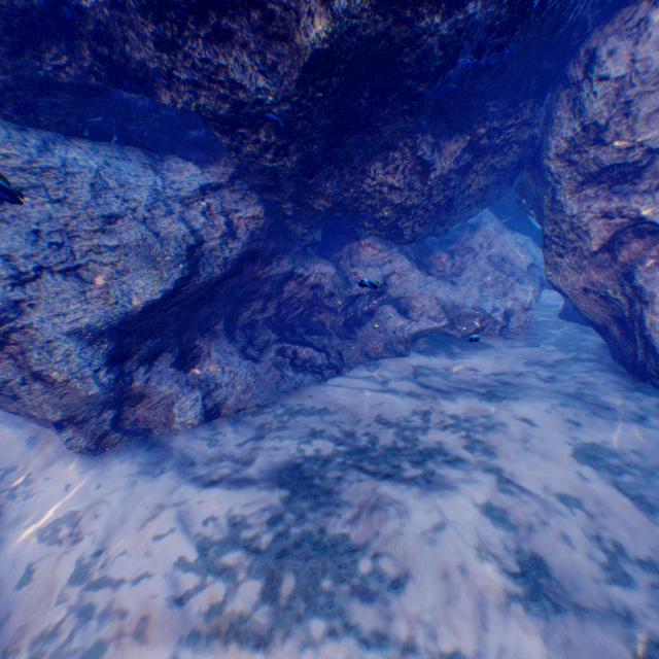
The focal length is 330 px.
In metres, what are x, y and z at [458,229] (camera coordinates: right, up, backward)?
(2.84, 2.20, -7.23)

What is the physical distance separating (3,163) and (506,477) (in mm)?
5763

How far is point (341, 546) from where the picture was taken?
8.46 ft

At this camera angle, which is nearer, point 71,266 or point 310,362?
point 71,266

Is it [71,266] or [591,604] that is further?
[71,266]

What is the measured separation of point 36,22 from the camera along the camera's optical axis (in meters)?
2.74

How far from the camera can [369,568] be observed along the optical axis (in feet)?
7.85

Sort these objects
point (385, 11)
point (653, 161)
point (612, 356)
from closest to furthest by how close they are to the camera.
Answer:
point (385, 11)
point (653, 161)
point (612, 356)

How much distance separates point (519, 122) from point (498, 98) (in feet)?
1.99

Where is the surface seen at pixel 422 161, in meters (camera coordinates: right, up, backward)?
(1.23, 2.23, -4.36)

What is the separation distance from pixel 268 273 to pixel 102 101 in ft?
9.03

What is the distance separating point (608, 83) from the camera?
12.1ft

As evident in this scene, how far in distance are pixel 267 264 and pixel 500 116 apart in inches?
150

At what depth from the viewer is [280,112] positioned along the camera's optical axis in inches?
128

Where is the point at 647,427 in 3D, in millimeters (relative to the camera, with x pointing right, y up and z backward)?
(3410, -1056, -3537)

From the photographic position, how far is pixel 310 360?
220 inches

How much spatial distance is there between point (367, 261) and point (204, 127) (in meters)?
3.39

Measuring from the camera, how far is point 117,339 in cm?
404

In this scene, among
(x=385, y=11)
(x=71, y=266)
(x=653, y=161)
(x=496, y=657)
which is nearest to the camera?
(x=496, y=657)

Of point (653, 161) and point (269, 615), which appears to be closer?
point (269, 615)

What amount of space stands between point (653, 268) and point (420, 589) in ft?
15.8

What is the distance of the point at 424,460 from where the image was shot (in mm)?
3318

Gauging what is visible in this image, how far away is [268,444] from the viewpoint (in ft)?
12.6
